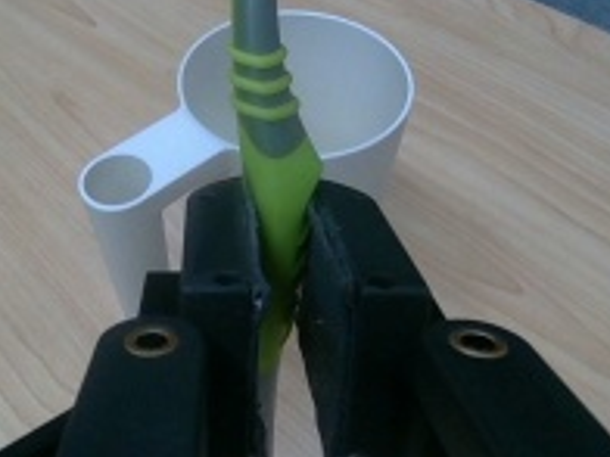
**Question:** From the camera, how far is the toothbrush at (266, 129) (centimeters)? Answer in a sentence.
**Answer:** The z-distance from the camera to the toothbrush at (266, 129) is 9.5 centimeters.

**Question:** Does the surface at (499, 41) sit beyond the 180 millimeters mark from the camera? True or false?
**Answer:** True.

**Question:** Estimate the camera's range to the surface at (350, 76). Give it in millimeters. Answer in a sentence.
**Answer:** From the lens, the surface at (350, 76) is about 255 millimeters away.

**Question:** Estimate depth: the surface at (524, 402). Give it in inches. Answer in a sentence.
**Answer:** The surface at (524, 402) is at a depth of 2.6 inches.

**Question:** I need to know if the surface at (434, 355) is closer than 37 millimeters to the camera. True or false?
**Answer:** False.

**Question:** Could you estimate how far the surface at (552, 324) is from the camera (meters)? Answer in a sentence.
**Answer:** Seen from the camera, the surface at (552, 324) lies at a depth of 0.286 meters.

